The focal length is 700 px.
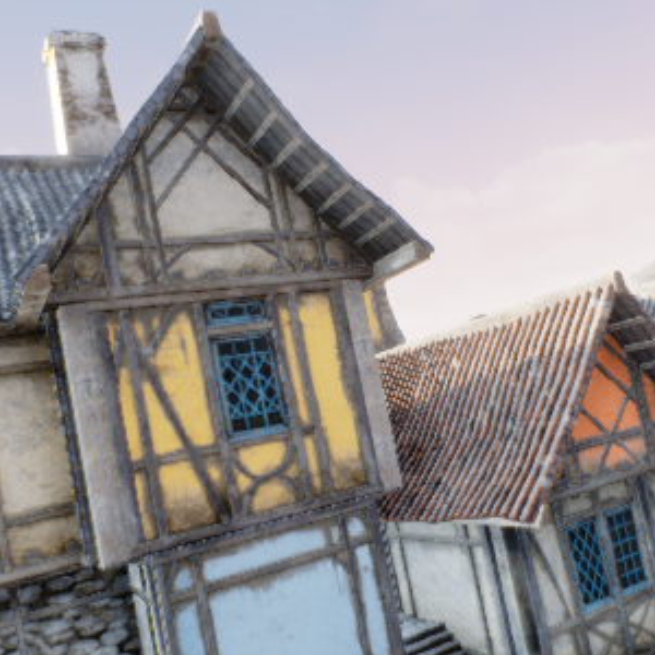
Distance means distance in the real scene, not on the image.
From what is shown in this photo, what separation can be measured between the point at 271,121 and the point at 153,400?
12.3 feet

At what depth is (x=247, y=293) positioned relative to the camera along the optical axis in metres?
9.14

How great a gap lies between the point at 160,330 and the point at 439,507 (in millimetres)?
5057

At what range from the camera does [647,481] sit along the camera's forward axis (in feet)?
37.3

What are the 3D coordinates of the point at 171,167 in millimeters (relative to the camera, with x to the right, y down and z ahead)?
(-1978, -2015, 9077)

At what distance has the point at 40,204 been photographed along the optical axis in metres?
10.4

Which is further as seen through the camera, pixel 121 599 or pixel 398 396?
pixel 398 396

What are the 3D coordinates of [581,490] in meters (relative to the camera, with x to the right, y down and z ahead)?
(3.71, 2.39, 9.96)

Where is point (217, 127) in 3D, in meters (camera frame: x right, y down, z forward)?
(-1.45, -2.61, 9.44)

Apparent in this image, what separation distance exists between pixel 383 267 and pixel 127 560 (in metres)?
5.03

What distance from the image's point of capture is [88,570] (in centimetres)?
898

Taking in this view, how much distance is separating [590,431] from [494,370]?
6.16 ft

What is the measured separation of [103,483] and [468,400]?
625 centimetres

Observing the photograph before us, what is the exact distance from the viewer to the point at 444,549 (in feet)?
36.4

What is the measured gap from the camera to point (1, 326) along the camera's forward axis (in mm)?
8313

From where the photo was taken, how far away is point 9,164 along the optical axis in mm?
11041

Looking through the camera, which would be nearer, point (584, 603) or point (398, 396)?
point (584, 603)

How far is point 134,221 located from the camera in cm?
870

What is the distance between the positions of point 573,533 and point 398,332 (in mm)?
18721

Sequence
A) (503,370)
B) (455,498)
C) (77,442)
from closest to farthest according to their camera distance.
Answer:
(77,442)
(455,498)
(503,370)

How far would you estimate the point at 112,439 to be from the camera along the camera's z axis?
8.01m

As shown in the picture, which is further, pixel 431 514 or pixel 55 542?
pixel 431 514

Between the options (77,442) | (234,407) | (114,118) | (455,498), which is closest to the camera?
(77,442)
